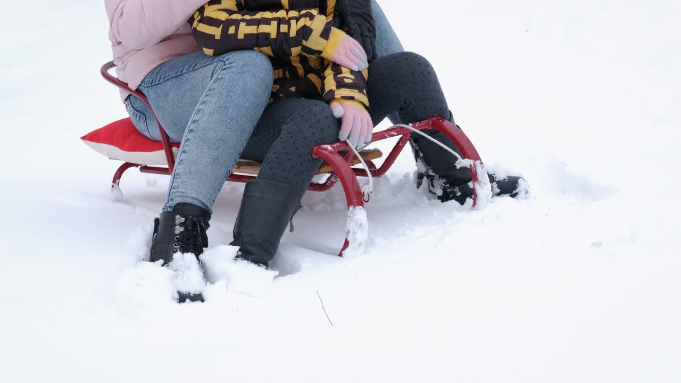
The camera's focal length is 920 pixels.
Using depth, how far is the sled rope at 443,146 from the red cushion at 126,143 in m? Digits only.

0.82

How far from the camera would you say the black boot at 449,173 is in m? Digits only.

2.28

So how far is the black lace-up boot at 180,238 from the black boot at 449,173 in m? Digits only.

0.72

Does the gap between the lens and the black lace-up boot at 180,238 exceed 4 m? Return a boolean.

false

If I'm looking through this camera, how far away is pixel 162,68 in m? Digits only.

2.17

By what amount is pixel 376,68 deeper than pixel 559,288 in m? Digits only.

0.44

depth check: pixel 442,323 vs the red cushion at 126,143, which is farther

red cushion at 126,143

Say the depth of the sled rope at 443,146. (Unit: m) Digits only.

2.19

